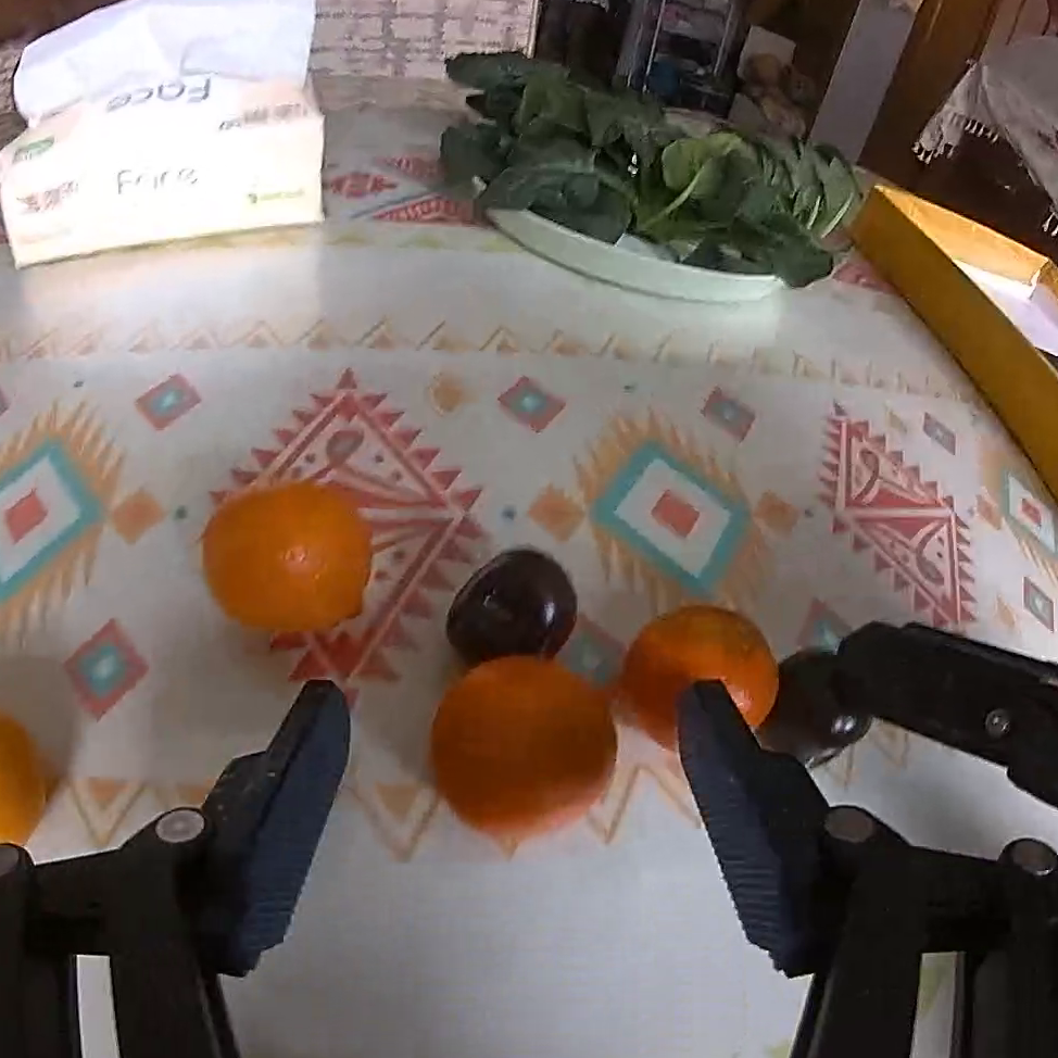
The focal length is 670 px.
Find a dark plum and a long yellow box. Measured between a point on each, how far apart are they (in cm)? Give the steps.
Dark plum: pixel (509, 606), depth ≈ 12.9 cm
Long yellow box: pixel (1048, 394), depth ≈ 23.5 cm
Offset across the image ≈ 26.2 cm
Depth offset = 23.5 − 12.9 = 10.6 cm
Total distance = √(offset across the image² + depth offset²) = √(26.2² + 10.6²) = 28.3 cm
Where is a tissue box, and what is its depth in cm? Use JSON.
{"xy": [165, 146], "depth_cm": 20.0}
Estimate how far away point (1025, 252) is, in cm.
38.8
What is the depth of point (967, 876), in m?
0.06
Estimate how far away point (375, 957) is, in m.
0.10
